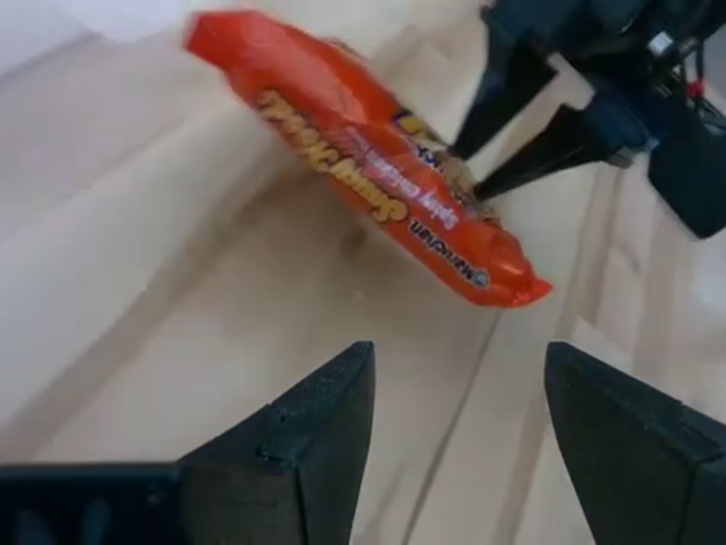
| end effector centering move for the orange packet at pixel (x=300, y=77) | Left 5.2 cm / up 6.2 cm. |
| end effector approach offset of the orange packet at pixel (x=300, y=77) | 9.0 cm. |
